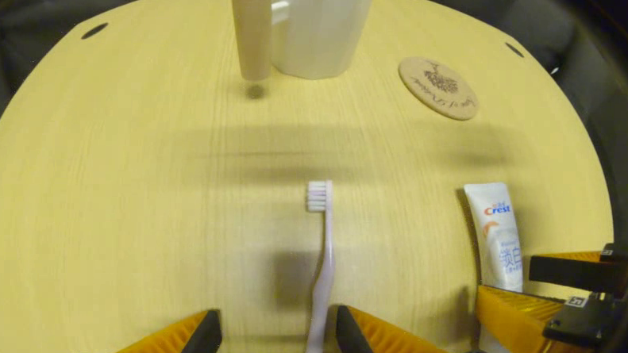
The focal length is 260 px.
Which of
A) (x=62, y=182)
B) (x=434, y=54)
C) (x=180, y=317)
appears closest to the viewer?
(x=180, y=317)

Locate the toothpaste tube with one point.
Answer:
(498, 232)

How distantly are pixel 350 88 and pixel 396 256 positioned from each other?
16.6cm

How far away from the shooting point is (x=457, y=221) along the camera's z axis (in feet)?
0.577

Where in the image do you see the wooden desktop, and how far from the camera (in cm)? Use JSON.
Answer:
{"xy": [119, 195], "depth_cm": 15.2}

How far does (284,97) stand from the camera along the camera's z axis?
0.678 feet

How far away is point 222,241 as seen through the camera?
149 millimetres

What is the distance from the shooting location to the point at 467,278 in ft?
0.514

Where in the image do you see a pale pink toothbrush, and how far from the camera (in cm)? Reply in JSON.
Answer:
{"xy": [320, 290], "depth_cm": 13.8}

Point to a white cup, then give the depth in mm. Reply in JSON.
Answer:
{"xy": [321, 21], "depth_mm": 156}

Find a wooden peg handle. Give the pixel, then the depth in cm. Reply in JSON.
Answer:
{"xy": [252, 35], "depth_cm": 13.8}

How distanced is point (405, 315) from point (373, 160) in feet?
0.424

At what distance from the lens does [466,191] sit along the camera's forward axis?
172 mm

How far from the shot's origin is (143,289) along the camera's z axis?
12.5cm

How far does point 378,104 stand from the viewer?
0.215 m

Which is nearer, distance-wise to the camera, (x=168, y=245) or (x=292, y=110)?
(x=168, y=245)

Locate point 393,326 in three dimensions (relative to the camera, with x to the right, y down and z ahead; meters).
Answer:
(0.047, 0.088, 0.108)

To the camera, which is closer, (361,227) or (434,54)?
(361,227)

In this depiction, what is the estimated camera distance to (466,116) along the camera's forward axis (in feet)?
0.734

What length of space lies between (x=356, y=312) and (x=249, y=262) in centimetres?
7.6

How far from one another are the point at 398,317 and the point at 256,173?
0.499 feet

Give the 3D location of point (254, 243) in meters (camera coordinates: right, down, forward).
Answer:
(-0.037, 0.049, 0.151)
